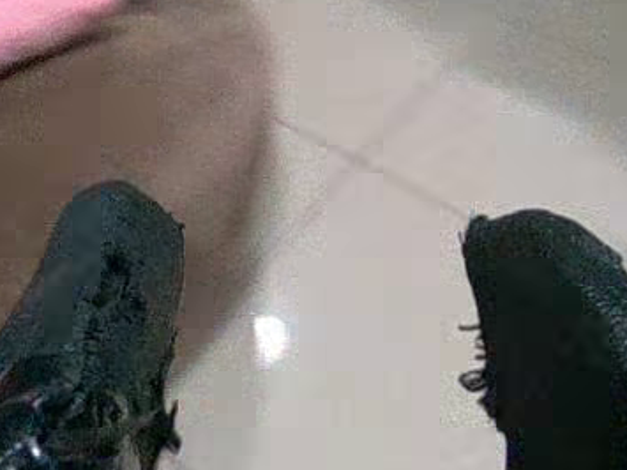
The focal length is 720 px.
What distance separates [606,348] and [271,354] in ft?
2.965

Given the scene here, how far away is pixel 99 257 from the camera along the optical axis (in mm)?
74

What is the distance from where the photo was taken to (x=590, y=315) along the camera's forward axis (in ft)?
0.238

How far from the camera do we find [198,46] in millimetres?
773

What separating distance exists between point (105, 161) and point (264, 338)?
16.20 inches

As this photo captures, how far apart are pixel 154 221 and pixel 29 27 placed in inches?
24.72

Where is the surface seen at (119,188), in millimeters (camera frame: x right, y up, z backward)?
(-26, 6, -93)

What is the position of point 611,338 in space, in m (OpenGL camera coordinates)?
(0.027, -0.009, -0.069)

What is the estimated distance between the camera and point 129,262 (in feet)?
0.249

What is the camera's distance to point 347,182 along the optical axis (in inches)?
45.73

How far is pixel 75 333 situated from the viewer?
0.064 meters

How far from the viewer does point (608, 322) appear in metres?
0.070

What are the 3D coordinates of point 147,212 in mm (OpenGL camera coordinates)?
(-21, 3, -89)

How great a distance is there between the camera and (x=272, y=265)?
104.6 cm

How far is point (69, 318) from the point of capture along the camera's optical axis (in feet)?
0.214
